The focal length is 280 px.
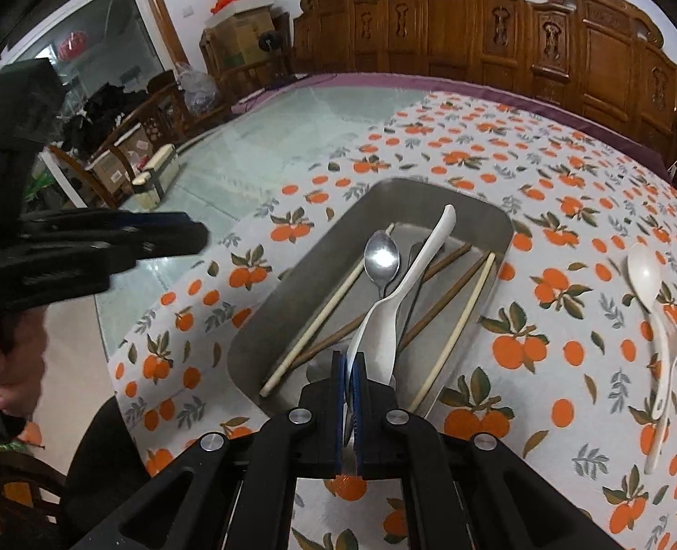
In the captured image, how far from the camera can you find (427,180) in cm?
31.1

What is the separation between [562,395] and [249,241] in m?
0.34

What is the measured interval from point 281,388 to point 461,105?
0.58 m

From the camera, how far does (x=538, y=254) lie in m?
0.21

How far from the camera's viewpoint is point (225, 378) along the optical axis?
0.21 meters

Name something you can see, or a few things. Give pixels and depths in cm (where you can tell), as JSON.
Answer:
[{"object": "white spoon", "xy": [644, 272]}, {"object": "white fork", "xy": [657, 439]}, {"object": "long white ladle", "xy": [386, 313], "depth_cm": 15.1}, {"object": "metal spoon", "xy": [381, 258], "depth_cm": 22.0}, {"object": "steel tray", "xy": [302, 275], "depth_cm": 20.1}]

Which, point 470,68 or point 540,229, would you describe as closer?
point 540,229

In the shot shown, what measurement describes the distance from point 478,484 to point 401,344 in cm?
14.4

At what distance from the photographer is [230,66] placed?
4.361ft

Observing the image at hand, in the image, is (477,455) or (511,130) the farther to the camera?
(511,130)

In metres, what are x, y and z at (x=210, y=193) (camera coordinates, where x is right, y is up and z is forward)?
(-0.219, 0.141, 0.434)

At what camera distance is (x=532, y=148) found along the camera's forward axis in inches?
12.75

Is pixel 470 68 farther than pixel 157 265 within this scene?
Yes

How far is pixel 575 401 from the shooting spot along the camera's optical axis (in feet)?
0.43

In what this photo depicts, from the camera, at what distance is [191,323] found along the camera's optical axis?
255 millimetres

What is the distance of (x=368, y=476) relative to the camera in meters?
0.06

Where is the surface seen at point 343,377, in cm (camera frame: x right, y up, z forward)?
(0.2, -4.0, 10.5)

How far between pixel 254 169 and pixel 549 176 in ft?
1.49
